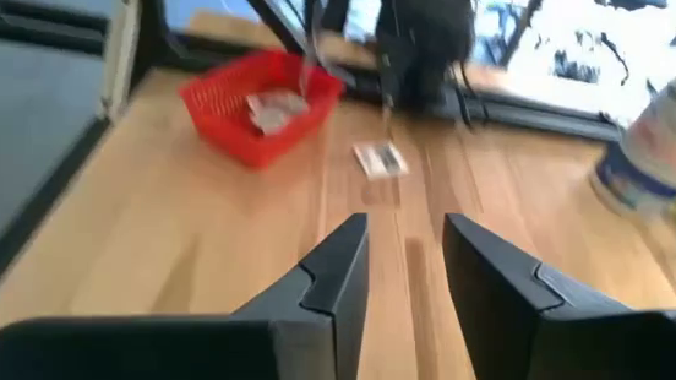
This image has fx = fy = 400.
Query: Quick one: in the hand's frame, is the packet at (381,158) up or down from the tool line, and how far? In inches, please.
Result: Down 4 in.
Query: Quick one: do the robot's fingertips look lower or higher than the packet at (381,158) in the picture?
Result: Lower.
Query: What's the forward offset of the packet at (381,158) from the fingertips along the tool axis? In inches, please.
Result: 14 in.
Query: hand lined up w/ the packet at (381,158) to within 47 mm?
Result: No.
